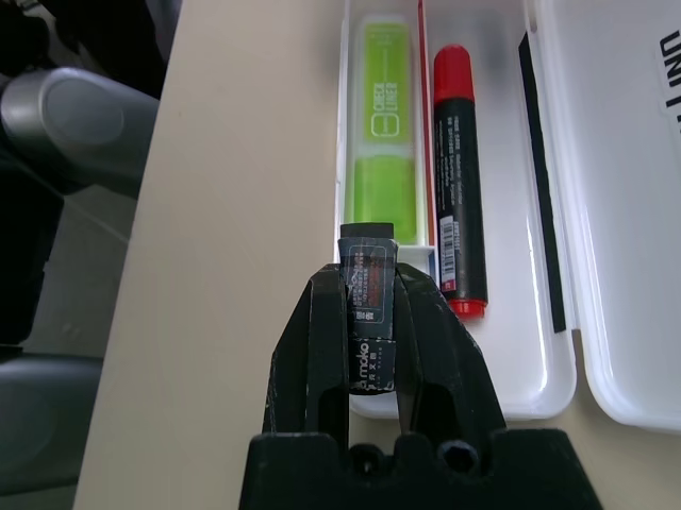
How wide is the red-and-black marker at (458, 172) from the gripper's point of view? Tell me briefly.
About 17 mm.
